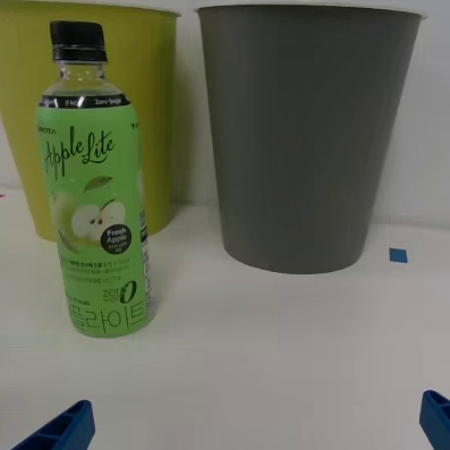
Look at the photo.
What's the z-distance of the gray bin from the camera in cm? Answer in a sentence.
The distance from the camera to the gray bin is 36.3 cm.

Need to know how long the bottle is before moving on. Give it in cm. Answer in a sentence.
Taking its longest dimension, the bottle measures about 20.3 cm.

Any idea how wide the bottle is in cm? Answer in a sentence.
The span of the bottle from edge to edge is 6.0 cm.

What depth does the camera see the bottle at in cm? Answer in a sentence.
From the look of it, the bottle is 26.6 cm from the camera.

